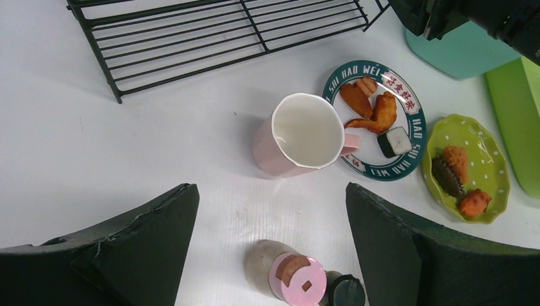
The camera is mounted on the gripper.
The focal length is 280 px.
Prompt: Tell me: pixel <427, 117> or pixel <181, 116>, which is nearer the camera?
Response: pixel <181, 116>

Prompt: How far is the pink mug seen at <305, 137> to pixel <478, 219>?
Response: 353 millimetres

Prompt: Work out which of pixel <60, 115> and pixel <317, 94> is closer to the camera.
Response: pixel <60, 115>

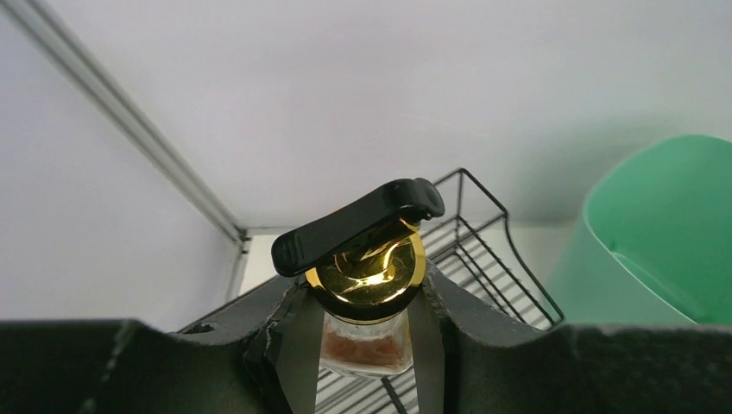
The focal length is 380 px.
Prompt: Tell me: pixel <585, 35> or the bottle seen at <369, 276>, which is nearer the camera?
Response: the bottle seen at <369, 276>

Prompt: How far is the bottle seen at <369, 276> to pixel <523, 210>?
Response: 640 millimetres

Prompt: Work out which of pixel <72, 89> and pixel <523, 210> is closer to the camera.
Response: pixel <72, 89>

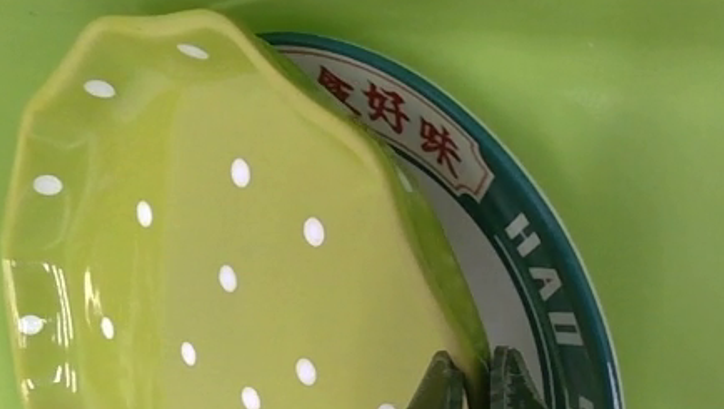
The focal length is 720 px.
Prompt: Tell me: the dotted yellow-green plate seen at <197, 274> or pixel <611, 398>, which is nearer the camera?
Response: pixel <611, 398>

Prompt: How far is the dotted yellow-green plate seen at <197, 274> to the teal-rimmed dish seen at <564, 324>?
Response: 103 millimetres

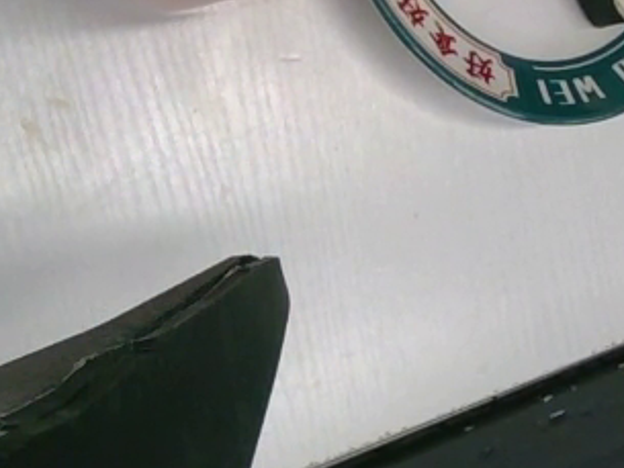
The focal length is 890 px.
Prompt: Tell me: pixel <60, 278> or pixel <434, 446>, which is nearer the camera?
Response: pixel <60, 278>

Prompt: How far is pixel <217, 360> to pixel <134, 99>?
Response: 196 millimetres

